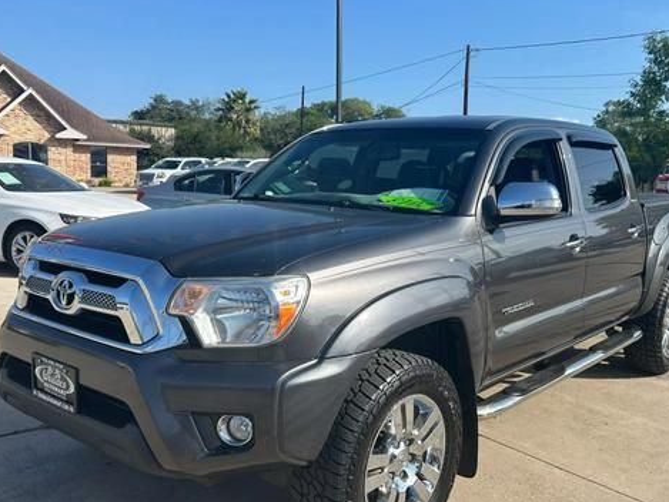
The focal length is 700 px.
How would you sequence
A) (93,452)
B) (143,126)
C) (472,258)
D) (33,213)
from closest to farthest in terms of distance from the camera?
(472,258), (93,452), (33,213), (143,126)

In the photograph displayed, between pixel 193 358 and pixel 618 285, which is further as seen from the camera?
pixel 618 285

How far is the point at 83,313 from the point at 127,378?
1.49ft

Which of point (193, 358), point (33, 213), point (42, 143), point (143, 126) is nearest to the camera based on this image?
point (193, 358)

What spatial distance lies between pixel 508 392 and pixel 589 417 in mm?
1256

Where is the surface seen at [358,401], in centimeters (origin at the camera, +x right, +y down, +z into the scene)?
(9, 56, 260)

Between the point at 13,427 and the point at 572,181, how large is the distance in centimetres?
364

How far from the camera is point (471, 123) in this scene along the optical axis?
386 cm

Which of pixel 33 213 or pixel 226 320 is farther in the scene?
pixel 33 213

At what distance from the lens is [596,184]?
14.6ft

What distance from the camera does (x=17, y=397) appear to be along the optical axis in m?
3.09

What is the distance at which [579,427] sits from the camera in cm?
433

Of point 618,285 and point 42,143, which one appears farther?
point 42,143

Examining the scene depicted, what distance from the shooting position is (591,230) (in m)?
4.13

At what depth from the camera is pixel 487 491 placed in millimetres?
3478

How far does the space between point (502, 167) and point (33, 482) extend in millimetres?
2855

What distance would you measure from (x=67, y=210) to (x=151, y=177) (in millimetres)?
23013

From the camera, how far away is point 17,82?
1264 inches

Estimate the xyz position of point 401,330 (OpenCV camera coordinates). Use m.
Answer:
(0.27, 0.32, 2.76)

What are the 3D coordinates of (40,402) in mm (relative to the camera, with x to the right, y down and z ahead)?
(-1209, 628, 2957)

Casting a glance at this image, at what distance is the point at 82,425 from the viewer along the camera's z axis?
2.75 meters

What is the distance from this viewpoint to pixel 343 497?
257cm

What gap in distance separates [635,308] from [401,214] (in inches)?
96.9
